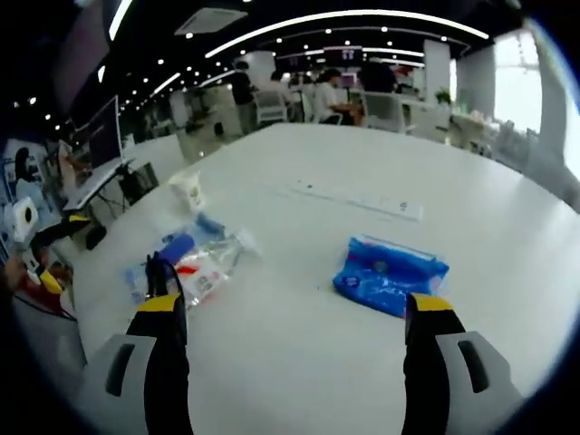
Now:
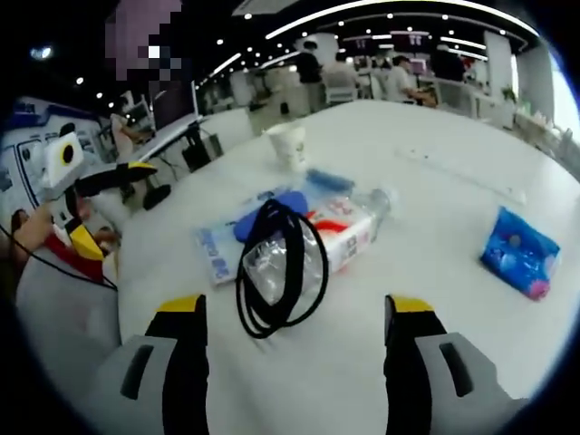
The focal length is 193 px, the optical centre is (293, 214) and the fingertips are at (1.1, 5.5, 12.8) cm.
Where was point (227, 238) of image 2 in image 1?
[141, 276]
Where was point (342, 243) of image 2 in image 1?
[194, 282]
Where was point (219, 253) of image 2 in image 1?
[136, 288]
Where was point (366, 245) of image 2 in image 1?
[220, 280]
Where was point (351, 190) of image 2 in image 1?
[222, 232]
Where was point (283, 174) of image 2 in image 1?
[185, 216]
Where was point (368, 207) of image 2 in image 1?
[216, 252]
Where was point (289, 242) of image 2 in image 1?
[159, 282]
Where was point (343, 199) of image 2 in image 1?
[200, 247]
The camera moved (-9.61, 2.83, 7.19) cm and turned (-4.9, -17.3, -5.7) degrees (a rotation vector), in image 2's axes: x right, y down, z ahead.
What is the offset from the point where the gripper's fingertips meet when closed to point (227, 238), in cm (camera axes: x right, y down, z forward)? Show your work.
Same point in image 1: (141, 276)
Lens distortion: too large to triangulate
Depth by eye ≈ 23.9 cm
Right of the camera ≈ -8.6 cm
Down from the camera ≈ 3.2 cm
Offset = (right, down, depth) − fingertips = (-8.6, 3.2, 23.9) − (1.1, 5.5, 12.8) = (-9.7, -2.3, 11.1) cm
Between the fingers? no
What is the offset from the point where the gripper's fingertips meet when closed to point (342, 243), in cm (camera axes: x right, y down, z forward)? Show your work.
Same point in image 1: (194, 282)
Lens distortion: too large to triangulate
Depth by eye ≈ 14.9 cm
Right of the camera = (x − centre x) × depth ÷ focal length = (342 − 293) × 14.9 ÷ 193 = 3.8 cm
Down from the camera = (y − centre y) × depth ÷ focal length = (243 − 214) × 14.9 ÷ 193 = 2.2 cm
Offset = (right, down, depth) − fingertips = (3.8, 2.2, 14.9) − (1.1, 5.5, 12.8) = (2.7, -3.3, 2.1) cm
Between the fingers? no
